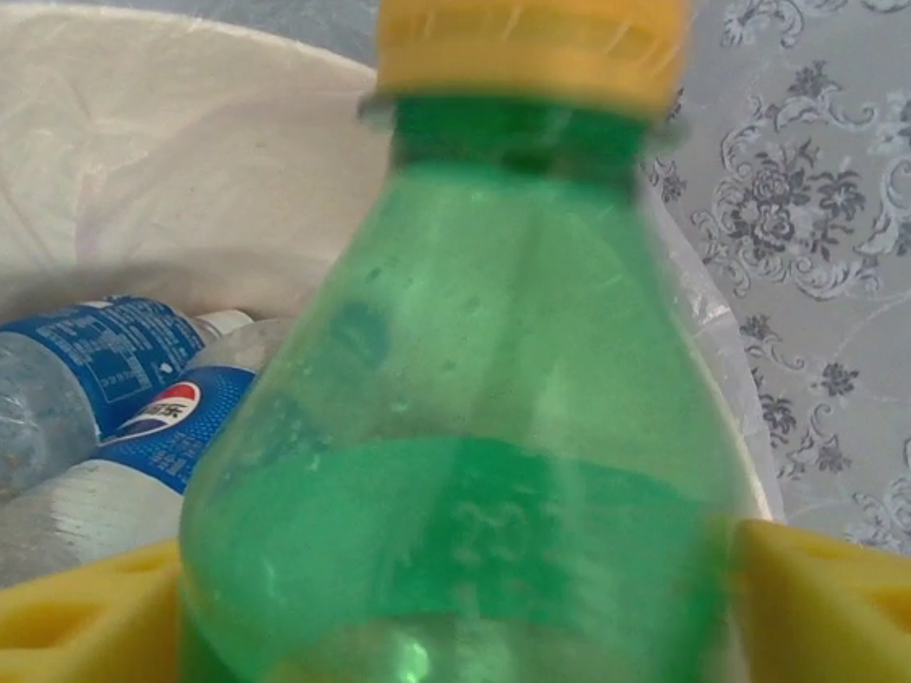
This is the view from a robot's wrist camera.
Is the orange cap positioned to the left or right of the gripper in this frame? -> Right
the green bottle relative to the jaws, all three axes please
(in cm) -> Left by 0.2 centimeters, then up by 2.2 centimeters, then back by 1.3 centimeters
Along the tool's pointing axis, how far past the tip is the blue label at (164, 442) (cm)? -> 5.7 centimeters
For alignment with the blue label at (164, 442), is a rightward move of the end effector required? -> No
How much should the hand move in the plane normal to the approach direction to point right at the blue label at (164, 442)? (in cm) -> Left by 7.6 centimeters, then down by 2.1 centimeters
